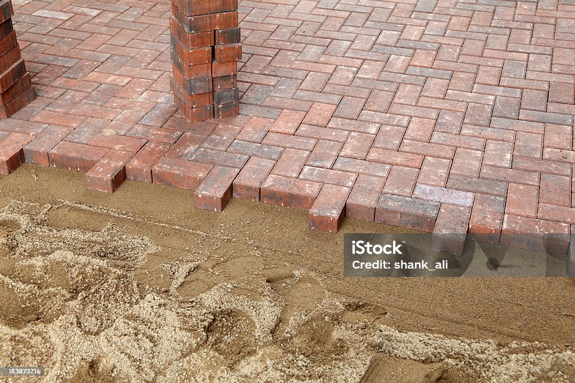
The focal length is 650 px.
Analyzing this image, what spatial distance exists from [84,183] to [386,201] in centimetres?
205

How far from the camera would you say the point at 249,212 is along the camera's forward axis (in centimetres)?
418

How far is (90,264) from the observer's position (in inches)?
146

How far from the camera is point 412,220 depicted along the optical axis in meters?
3.98

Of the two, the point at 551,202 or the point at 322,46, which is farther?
the point at 322,46

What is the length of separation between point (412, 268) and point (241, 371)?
4.01 ft

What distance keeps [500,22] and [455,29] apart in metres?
0.54

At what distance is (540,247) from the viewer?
3809 millimetres

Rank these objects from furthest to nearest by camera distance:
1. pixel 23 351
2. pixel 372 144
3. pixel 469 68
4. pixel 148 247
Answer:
1. pixel 469 68
2. pixel 372 144
3. pixel 148 247
4. pixel 23 351

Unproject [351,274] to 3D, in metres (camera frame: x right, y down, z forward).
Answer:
(0.36, 0.47, 3.70)

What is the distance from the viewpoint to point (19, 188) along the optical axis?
173 inches

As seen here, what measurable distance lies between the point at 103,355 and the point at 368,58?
3.79 meters

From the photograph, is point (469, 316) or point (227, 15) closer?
point (469, 316)

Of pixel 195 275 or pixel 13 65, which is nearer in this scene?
pixel 195 275

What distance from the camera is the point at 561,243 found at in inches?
148

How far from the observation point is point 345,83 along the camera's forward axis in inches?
216

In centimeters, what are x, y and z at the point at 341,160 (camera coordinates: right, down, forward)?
(37, -21, 449)

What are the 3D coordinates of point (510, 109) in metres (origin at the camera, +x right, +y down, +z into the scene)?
(1.75, -0.64, 5.09)

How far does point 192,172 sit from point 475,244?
188 cm

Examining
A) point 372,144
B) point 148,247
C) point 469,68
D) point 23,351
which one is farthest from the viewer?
point 469,68

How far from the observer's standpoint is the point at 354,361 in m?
3.13

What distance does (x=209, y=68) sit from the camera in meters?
4.72

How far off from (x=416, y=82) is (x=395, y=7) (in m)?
1.82
